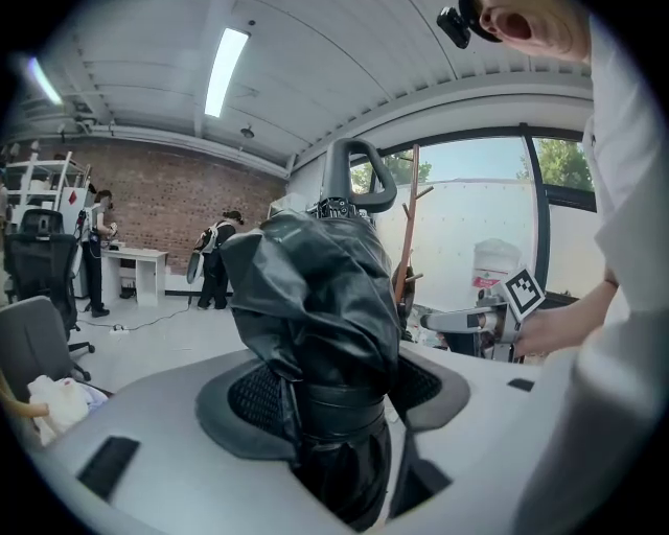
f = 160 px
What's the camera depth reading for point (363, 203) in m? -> About 0.12 m.
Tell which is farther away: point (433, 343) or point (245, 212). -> Point (245, 212).
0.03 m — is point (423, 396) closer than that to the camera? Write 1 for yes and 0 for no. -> 0
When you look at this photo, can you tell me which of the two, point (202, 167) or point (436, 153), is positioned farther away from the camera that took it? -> Point (202, 167).
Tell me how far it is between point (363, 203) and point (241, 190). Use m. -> About 3.19 m.
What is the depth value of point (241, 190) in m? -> About 2.45 m.
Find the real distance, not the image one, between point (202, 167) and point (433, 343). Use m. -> About 3.99 m.
